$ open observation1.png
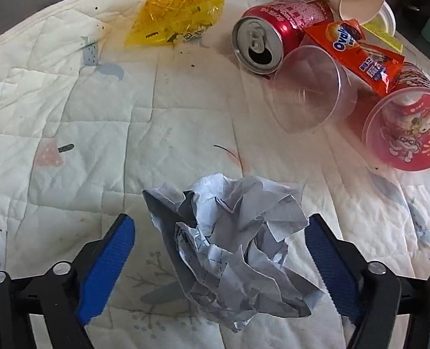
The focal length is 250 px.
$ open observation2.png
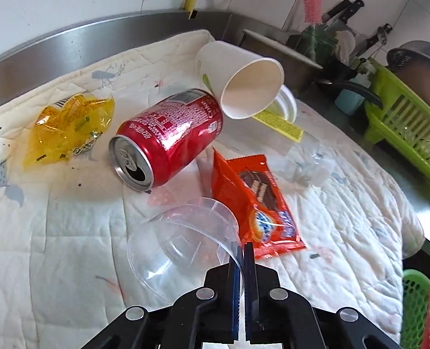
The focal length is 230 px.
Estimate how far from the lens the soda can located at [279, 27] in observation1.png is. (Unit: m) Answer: 0.164 metres.
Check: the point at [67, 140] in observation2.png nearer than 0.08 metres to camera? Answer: Nope.
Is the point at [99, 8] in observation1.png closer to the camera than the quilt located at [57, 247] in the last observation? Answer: Nope.
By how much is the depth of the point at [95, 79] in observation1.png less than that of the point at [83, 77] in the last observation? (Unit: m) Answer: 0.040 metres.
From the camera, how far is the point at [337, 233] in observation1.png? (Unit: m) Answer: 0.156 metres.
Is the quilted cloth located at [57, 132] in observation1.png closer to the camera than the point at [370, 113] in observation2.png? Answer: Yep.
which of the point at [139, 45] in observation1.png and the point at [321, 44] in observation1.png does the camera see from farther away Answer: The point at [139, 45] in observation1.png.
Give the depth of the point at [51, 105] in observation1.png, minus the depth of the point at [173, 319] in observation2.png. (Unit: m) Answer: 0.121 metres.
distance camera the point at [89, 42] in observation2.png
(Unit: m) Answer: 0.219 metres.
